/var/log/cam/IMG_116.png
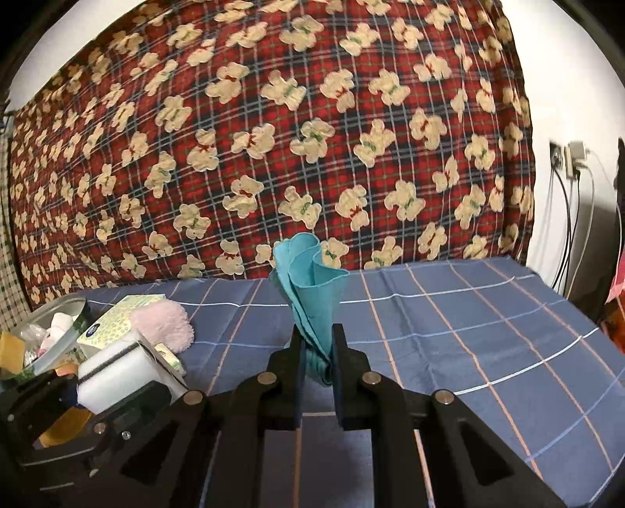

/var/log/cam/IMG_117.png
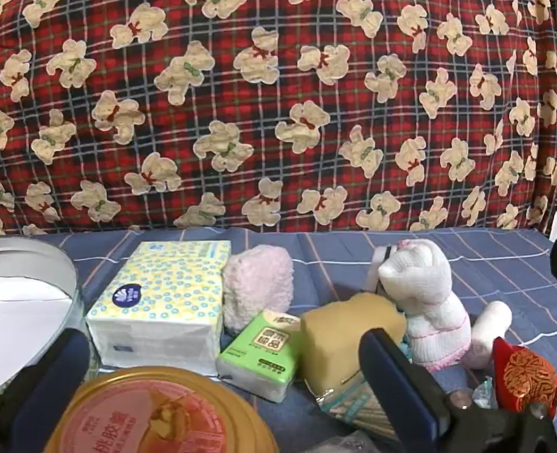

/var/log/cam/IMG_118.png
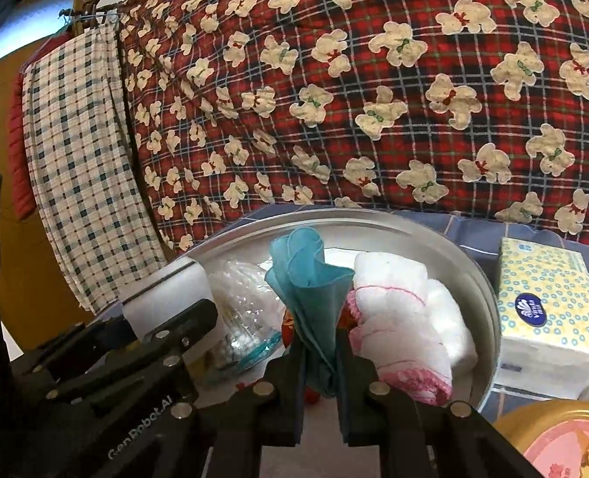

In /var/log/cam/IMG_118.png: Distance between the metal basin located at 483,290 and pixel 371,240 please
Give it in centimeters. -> The distance is about 13.5 centimetres.
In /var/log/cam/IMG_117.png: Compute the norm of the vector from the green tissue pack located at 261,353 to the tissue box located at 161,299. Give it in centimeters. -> Around 7.8 centimetres.
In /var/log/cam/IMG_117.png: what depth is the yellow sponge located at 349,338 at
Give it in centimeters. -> Estimated at 19.5 centimetres.
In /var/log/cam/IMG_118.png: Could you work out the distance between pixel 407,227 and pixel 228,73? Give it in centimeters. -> Somewhere around 43.8 centimetres.
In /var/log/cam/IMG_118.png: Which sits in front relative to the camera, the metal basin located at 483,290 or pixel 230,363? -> The metal basin located at 483,290 is nearer.
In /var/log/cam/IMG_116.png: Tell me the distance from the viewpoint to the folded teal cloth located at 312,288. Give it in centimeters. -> Roughly 9.3 centimetres.
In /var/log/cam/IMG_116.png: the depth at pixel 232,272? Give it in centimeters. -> Its depth is about 45.4 centimetres.
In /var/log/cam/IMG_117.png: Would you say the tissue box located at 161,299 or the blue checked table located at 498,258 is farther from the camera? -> The blue checked table lies farther out.
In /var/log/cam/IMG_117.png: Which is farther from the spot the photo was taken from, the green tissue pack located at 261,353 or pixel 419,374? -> The green tissue pack located at 261,353 is the farther one.
